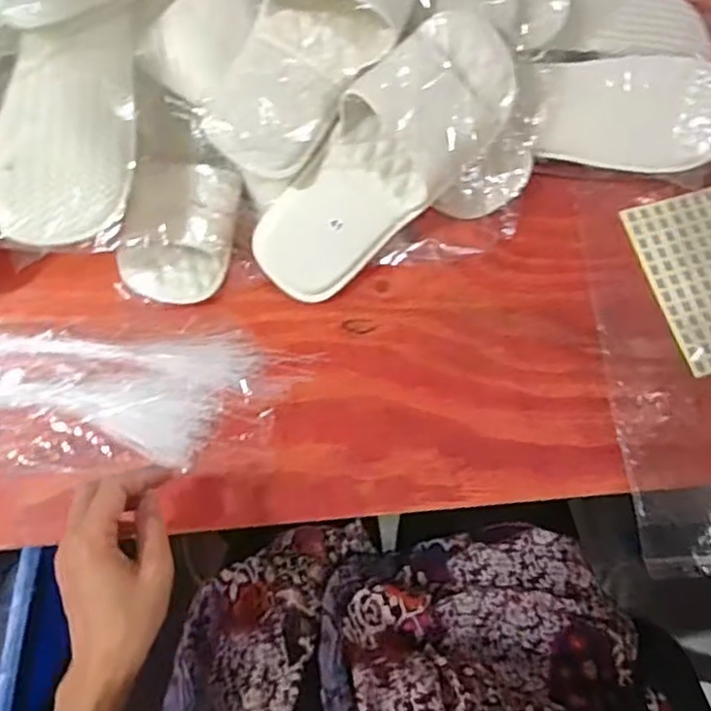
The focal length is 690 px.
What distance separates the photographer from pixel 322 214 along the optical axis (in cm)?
59.1

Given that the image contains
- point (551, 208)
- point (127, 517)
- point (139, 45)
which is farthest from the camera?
point (551, 208)

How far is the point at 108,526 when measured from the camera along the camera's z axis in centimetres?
43.7

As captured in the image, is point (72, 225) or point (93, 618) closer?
point (93, 618)

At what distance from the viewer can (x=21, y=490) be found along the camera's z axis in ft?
1.852

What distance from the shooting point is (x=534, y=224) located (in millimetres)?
647

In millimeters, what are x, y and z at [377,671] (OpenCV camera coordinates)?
(14, 209, 461)

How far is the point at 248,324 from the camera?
1.967 ft

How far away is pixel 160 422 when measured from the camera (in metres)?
0.567

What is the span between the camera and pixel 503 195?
63.3 cm

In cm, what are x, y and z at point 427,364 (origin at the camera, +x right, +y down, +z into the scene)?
(6.4, 0.8, 60.6)

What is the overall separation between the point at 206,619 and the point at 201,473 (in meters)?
0.113

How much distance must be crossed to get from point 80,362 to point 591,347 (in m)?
0.445

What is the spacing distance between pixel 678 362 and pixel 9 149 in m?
0.586

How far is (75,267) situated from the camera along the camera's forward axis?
2.014ft

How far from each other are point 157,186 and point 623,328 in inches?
17.00

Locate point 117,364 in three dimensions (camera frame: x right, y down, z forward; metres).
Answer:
(-0.200, 0.007, 0.578)

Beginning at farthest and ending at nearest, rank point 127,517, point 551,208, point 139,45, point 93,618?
point 551,208, point 139,45, point 127,517, point 93,618

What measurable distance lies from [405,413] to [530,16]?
0.370 metres

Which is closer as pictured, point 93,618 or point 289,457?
point 93,618

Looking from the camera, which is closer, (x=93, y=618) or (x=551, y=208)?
(x=93, y=618)

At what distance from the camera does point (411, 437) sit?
590 mm

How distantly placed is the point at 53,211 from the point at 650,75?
52.6cm
